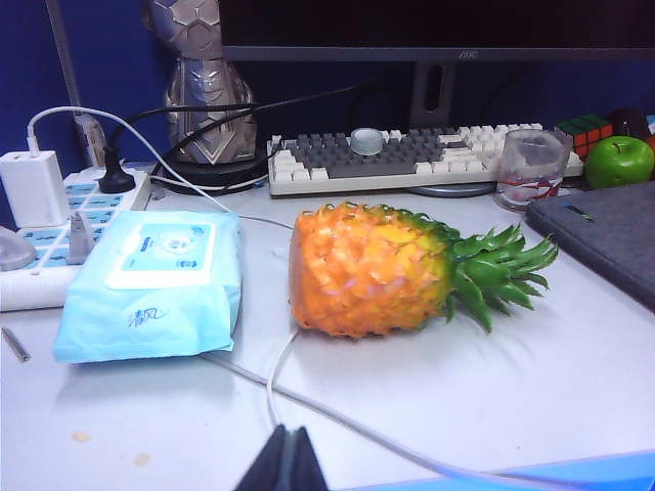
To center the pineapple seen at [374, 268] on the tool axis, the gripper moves 33 millimetres to the right and 89 millimetres down.
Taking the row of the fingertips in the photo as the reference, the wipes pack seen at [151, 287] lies above it.
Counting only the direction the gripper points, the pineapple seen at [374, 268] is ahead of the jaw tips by 208 millimetres.
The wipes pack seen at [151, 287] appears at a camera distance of 337 millimetres.
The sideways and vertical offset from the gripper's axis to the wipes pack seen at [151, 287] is 126 millimetres to the left and 110 millimetres down.
